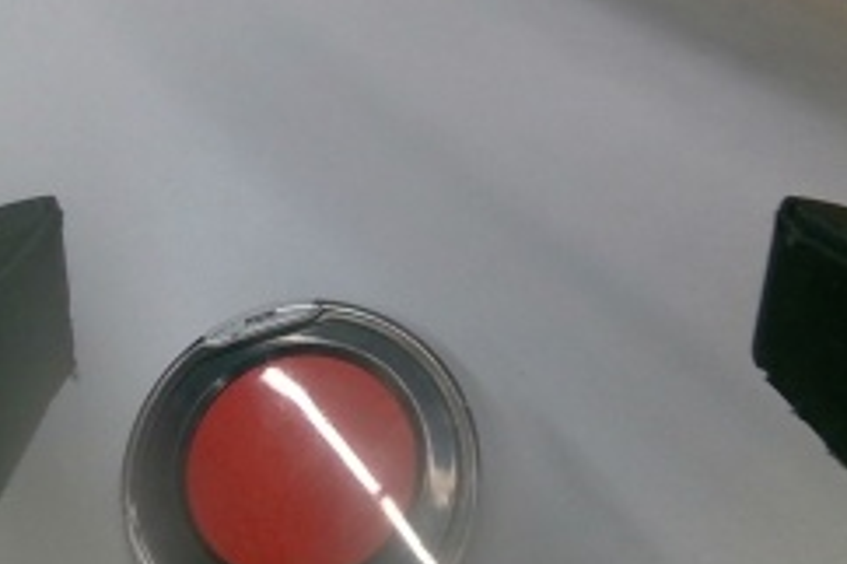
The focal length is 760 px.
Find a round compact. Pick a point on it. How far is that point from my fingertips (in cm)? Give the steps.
Where the fingertips would meet: pixel (401, 221), depth ≈ 11.2 cm
Round compact: pixel (302, 436), depth ≈ 13.7 cm
Forward = object depth - fingertip depth = 13.7 - 11.2 = 2.5 cm
Right of the fingertips ≈ -1.6 cm
Down from the fingertips ≈ 4.0 cm
Distance = √(forward² + right² + down²) = √(2.5² + (-1.6)² + 4.0²) = 5.0 cm
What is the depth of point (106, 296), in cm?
16.5
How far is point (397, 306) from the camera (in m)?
0.16
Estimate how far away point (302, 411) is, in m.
0.14
